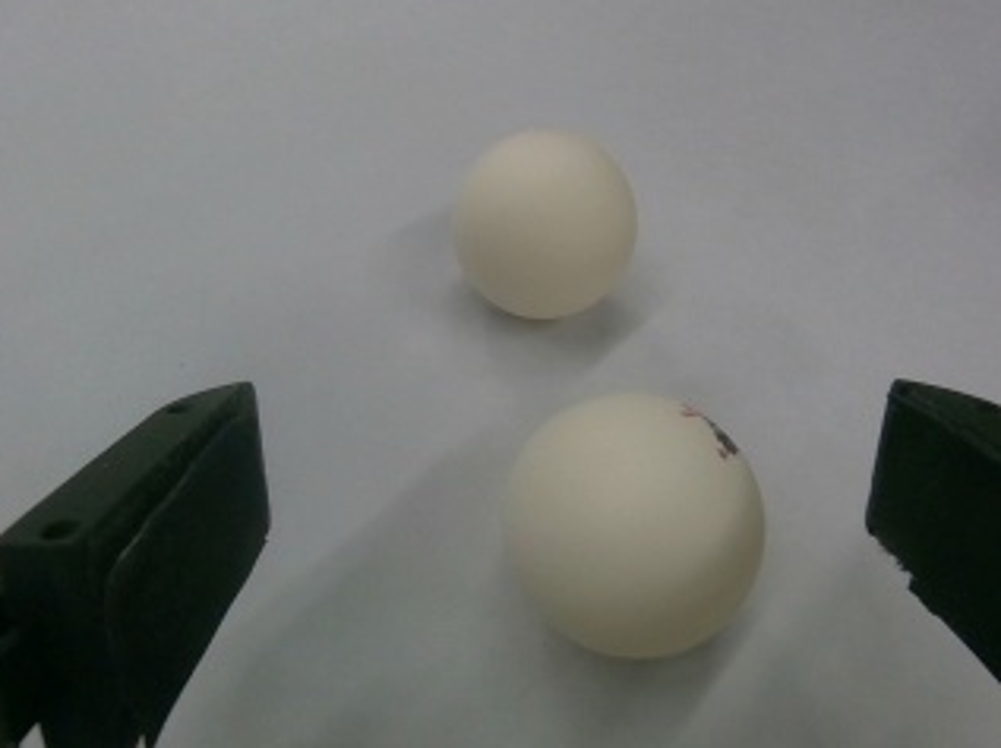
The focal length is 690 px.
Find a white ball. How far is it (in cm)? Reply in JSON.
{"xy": [633, 506], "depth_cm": 8.8}
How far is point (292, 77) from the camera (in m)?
0.210
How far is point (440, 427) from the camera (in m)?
0.136
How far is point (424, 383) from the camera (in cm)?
14.2
